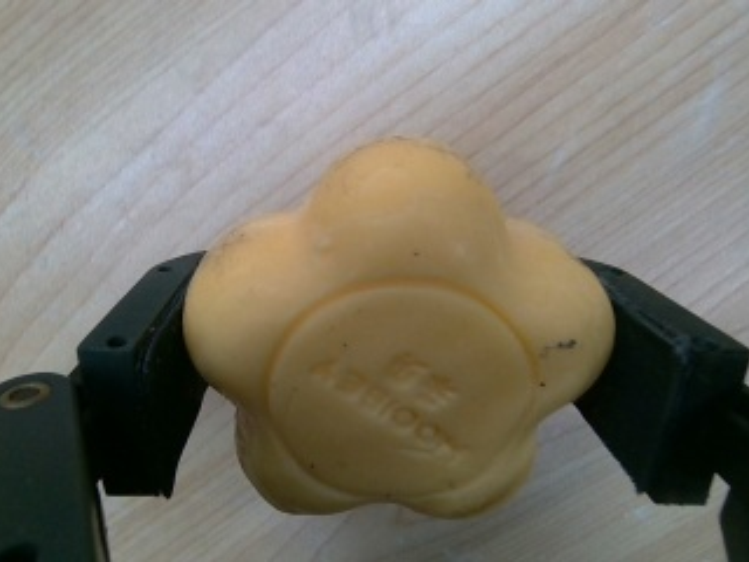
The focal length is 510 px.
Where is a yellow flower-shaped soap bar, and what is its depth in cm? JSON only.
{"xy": [401, 319], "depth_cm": 5.9}
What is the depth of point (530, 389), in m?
0.064
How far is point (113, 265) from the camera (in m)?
0.132
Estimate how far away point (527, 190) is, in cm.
12.6
